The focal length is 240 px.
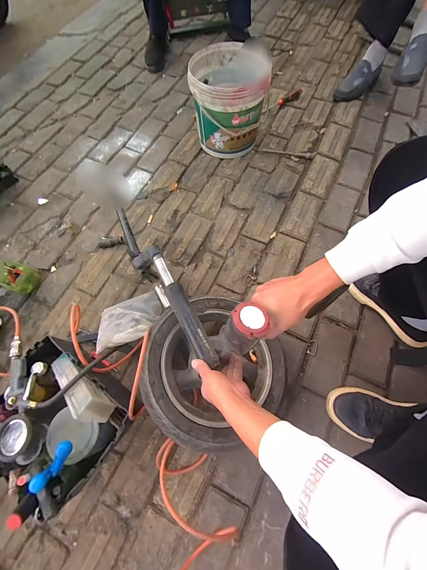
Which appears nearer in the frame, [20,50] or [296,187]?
[296,187]

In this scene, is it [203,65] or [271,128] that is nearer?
[203,65]

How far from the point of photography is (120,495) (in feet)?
1.835

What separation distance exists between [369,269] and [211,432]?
422mm

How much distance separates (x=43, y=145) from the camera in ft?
3.155

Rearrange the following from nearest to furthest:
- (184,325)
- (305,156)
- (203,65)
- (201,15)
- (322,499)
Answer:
(322,499) → (184,325) → (203,65) → (305,156) → (201,15)

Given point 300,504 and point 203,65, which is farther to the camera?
point 203,65

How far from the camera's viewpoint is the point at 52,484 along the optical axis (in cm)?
45.4

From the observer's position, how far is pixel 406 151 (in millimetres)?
366

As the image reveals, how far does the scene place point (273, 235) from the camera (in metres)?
0.803

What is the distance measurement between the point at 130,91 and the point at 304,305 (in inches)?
48.96

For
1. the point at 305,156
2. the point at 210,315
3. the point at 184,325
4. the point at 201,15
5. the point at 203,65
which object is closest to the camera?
the point at 184,325

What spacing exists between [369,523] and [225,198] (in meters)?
0.838

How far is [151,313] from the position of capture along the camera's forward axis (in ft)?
2.121

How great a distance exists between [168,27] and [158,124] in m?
0.560

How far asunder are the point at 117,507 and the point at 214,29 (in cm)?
185.0

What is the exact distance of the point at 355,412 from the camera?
22.13 inches

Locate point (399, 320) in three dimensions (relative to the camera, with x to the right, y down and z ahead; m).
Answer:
(0.476, 0.091, 0.614)

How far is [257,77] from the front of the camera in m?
0.840

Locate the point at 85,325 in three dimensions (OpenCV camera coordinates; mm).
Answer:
(-378, 120, 711)

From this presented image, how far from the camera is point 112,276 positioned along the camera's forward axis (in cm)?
76.7

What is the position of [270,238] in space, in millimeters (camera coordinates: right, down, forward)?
(189, -156, 800)

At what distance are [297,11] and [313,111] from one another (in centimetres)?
79.0
